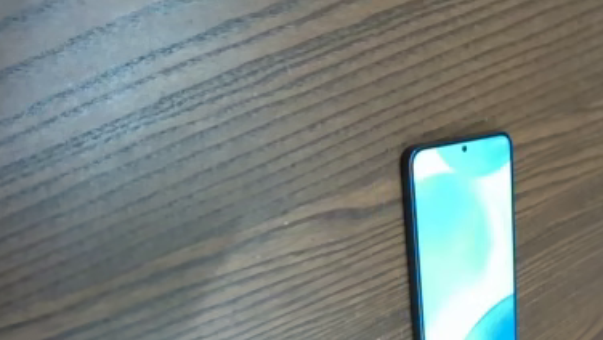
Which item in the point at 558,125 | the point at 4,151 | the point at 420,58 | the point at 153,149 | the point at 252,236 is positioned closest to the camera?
the point at 4,151

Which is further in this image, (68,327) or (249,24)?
(249,24)

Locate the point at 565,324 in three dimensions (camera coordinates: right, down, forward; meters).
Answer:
(0.189, 0.111, 0.346)

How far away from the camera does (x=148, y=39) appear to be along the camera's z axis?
20.8cm

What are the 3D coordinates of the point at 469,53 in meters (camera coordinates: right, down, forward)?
(0.093, -0.064, 0.281)

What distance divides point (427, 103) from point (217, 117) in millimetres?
113

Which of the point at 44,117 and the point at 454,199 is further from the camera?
the point at 454,199

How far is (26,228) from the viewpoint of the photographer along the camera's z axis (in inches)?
7.69

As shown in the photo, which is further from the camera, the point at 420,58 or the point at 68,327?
the point at 420,58

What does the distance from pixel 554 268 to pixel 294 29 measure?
239 millimetres

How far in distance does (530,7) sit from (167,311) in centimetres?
25.9

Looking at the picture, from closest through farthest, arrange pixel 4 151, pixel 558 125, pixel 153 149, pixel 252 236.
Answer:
pixel 4 151 < pixel 153 149 < pixel 252 236 < pixel 558 125

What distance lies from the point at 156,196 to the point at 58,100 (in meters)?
0.048

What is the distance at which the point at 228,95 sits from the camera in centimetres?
22.4

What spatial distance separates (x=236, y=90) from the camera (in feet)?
0.739

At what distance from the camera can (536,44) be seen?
0.306m

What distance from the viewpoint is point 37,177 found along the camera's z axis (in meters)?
0.196

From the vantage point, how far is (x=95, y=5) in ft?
0.656

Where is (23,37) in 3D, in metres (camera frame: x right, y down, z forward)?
(-0.092, -0.044, 0.191)

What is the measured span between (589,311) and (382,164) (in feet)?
0.743

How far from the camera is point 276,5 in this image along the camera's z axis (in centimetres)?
23.0

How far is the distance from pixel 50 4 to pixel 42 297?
0.339 ft

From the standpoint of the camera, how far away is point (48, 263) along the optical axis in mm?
200
